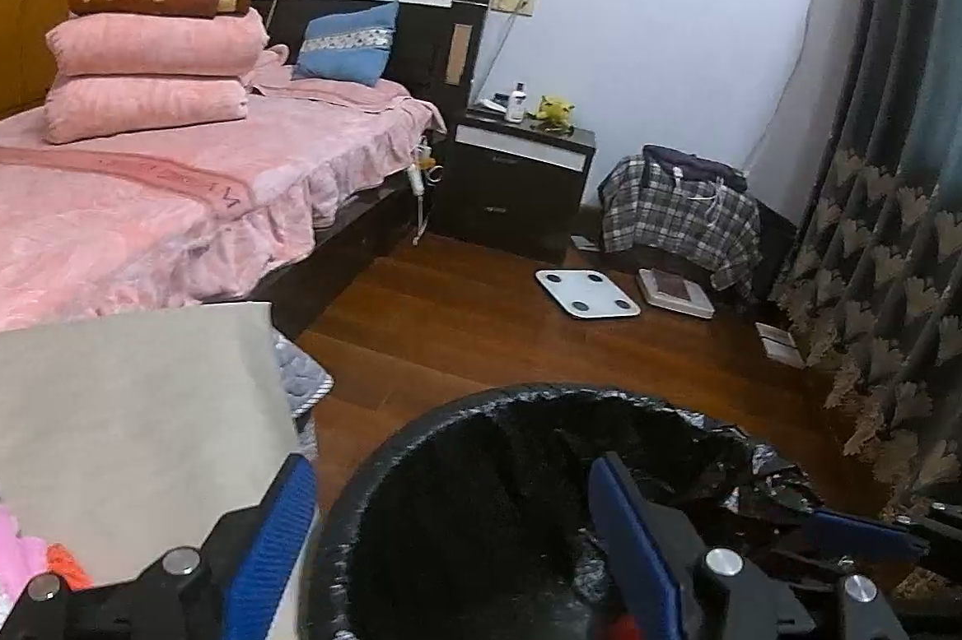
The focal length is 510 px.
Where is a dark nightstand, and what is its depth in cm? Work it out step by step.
Position in the image: (511, 187)
Endpoints: (443, 164), (579, 199)
Size in the image = √((579 - 443)² + (199 - 164)²) = 140 px
True size ≈ 49.6 cm
Distance from the camera = focal length · true size / size in the image = 510 · 49.6 / 140 = 180.7 cm
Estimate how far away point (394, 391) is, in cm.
112.6
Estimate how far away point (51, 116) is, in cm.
92.0
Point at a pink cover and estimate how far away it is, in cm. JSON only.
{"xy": [223, 46], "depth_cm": 106.1}
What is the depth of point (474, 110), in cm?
173.6
